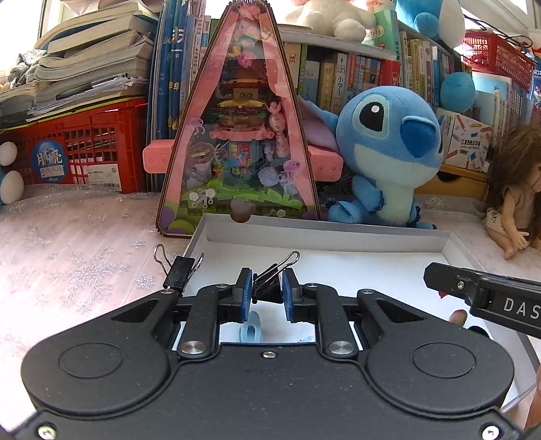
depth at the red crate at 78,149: 29.3cm
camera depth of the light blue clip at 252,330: 16.3cm
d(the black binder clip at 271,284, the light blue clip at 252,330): 4.6cm
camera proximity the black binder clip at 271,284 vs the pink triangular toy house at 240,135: The black binder clip
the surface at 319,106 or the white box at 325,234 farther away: The surface at 319,106
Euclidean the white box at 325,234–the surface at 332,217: 2.1cm
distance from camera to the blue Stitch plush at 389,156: 23.9cm
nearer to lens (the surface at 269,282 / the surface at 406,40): The surface at 269,282
